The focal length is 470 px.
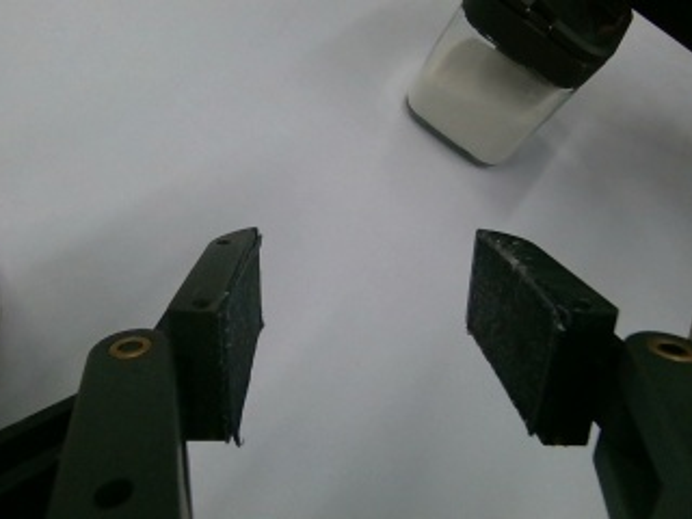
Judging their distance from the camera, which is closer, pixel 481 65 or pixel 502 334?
pixel 502 334

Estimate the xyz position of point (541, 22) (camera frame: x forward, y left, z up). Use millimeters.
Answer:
(215, -88, 107)

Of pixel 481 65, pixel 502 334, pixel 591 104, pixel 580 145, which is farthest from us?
pixel 591 104

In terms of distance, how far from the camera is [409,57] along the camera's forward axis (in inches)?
12.15

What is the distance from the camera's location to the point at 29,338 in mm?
162

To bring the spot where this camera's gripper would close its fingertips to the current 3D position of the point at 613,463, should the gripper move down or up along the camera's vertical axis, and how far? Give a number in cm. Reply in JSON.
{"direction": "down", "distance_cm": 2.8}

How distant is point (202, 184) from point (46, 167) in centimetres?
6.5

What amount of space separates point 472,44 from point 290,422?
19.6 centimetres

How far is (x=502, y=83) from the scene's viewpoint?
0.787 ft

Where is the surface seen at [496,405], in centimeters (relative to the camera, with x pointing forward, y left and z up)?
(21.9, -6.9, -6.7)

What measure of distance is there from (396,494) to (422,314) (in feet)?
0.261

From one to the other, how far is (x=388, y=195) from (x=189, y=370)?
0.189 m

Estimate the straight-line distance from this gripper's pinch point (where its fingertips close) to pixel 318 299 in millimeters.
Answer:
101

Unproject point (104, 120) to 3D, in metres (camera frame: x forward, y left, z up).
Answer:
(0.213, 0.113, 0.065)

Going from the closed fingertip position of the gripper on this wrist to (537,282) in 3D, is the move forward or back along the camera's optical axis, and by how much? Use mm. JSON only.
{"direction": "back", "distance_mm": 29}

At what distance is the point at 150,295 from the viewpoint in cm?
18.5

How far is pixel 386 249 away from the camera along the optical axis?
23.6 cm

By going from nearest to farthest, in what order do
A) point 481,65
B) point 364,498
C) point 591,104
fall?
point 364,498 → point 481,65 → point 591,104

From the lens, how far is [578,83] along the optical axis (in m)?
0.224

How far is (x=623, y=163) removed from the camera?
33.5 centimetres

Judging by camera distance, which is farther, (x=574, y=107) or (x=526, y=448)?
(x=574, y=107)

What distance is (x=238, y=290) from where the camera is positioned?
85mm

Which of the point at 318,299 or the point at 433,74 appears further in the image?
the point at 433,74

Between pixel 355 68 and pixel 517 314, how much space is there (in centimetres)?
23.7

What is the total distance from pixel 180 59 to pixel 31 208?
11.2 cm

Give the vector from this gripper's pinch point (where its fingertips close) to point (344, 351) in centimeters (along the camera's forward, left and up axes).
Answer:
(9.2, 0.4, -3.8)

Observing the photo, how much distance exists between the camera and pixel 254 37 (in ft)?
0.884
